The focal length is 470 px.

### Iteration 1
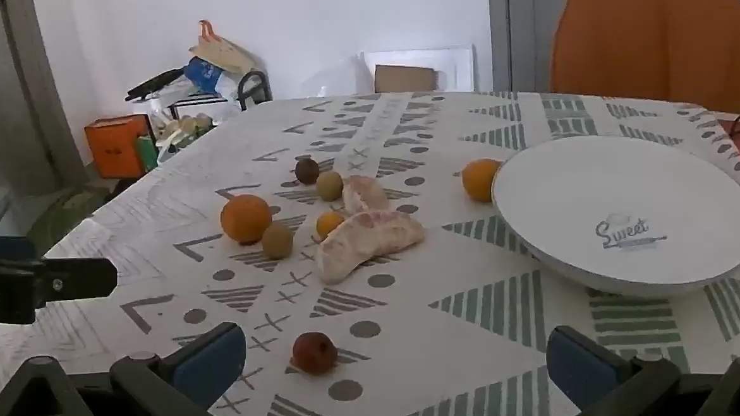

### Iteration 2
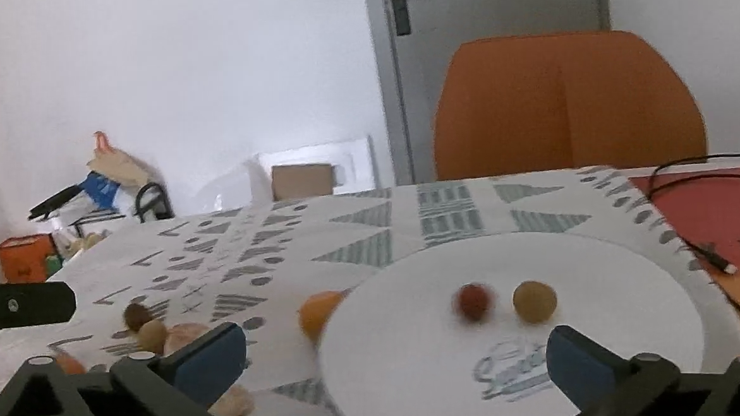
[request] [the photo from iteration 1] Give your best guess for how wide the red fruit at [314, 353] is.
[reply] A grasp on the red fruit at [314, 353] requires a jaw opening of about 2.7 cm.
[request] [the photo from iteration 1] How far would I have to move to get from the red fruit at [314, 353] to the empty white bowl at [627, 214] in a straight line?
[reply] The empty white bowl at [627, 214] lies at a distance from the red fruit at [314, 353] of about 26.6 cm.
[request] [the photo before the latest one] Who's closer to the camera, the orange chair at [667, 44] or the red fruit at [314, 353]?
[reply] Of the orange chair at [667, 44] and the red fruit at [314, 353], the lower depth value goes to the red fruit.
